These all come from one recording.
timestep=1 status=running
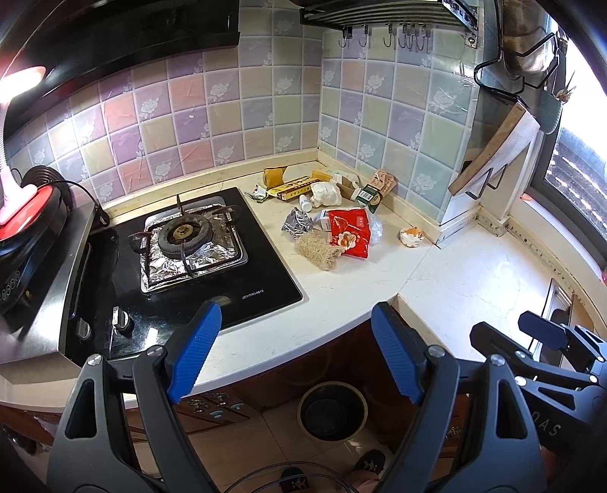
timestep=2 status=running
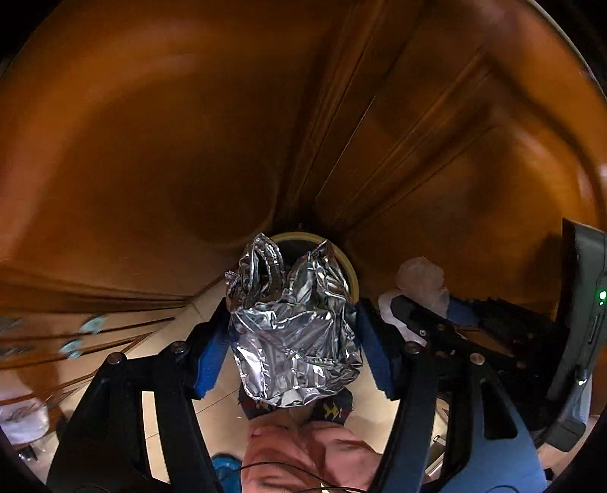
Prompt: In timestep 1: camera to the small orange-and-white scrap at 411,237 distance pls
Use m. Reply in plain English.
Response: It's about 0.479 m away.

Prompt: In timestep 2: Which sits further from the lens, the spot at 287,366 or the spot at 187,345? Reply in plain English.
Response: The spot at 287,366, I'd say.

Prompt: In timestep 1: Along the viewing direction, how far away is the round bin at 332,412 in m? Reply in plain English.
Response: 0.755 m or so.

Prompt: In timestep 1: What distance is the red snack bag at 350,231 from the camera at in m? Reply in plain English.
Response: I'd say 0.457 m.

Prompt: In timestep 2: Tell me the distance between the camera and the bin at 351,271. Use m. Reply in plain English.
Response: Somewhere near 0.451 m.

